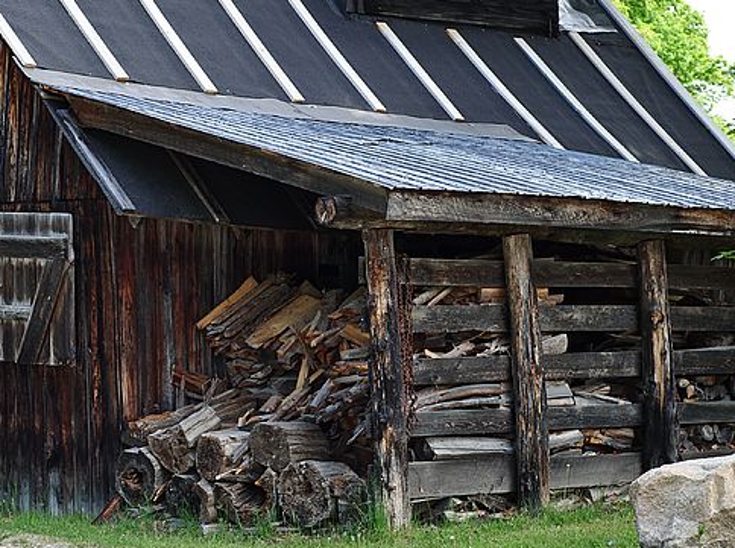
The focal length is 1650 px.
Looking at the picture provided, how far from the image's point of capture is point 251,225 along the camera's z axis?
1458cm

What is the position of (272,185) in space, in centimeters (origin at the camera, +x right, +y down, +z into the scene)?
(-87, -80, 1501)

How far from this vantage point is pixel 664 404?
49.7ft

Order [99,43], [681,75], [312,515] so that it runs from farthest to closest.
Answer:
[681,75] → [99,43] → [312,515]

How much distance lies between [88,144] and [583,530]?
5263 mm

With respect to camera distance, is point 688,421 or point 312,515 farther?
point 688,421

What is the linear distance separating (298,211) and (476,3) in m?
5.84

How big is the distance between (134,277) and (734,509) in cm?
601

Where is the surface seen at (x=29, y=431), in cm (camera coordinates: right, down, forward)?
(-310, 145, 1494)

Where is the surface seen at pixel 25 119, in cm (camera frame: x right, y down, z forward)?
(-313, -142, 1493)

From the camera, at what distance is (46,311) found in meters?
14.5

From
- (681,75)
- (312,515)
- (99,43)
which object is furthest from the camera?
(681,75)

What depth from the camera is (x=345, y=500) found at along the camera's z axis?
498 inches

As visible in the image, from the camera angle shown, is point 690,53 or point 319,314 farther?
point 690,53

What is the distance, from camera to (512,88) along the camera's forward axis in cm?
1868

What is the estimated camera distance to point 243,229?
49.8 feet

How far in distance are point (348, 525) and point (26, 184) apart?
15.3 feet

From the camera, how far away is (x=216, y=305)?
1490 centimetres

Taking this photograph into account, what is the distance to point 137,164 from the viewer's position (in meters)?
14.2

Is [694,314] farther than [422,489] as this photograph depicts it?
Yes

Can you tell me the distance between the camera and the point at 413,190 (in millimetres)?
11604

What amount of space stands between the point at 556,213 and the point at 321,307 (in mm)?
2373

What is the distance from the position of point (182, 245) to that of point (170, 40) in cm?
246
